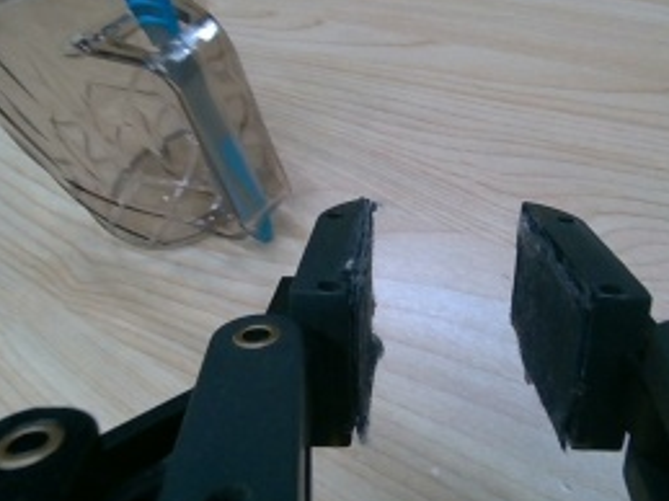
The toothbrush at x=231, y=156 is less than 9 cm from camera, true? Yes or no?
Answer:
no
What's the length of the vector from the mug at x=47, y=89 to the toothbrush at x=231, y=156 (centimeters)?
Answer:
approx. 4.9 cm
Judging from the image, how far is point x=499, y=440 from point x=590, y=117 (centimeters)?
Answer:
approx. 12.8 cm
